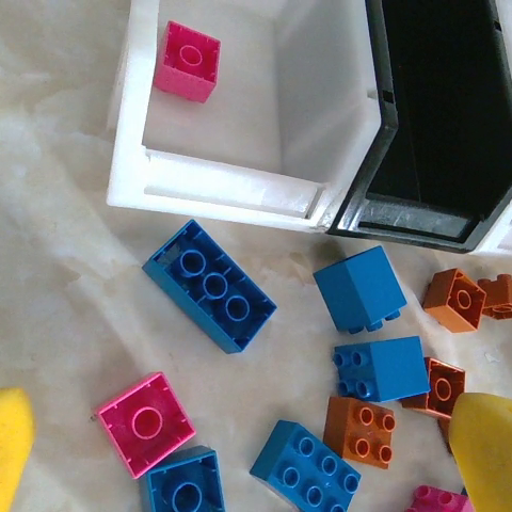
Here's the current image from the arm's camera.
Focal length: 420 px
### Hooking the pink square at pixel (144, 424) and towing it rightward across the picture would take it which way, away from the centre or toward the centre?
Toward the centre

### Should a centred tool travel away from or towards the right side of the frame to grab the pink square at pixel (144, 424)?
Away from

